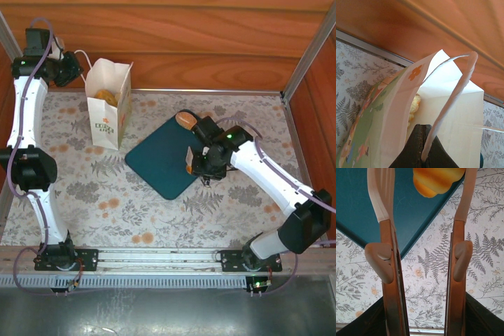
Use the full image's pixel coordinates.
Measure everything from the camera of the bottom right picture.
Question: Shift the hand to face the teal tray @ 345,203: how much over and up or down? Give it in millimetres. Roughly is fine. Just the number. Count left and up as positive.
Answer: (141, 43)

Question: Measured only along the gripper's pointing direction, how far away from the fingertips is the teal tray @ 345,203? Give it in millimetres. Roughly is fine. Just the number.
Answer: 185

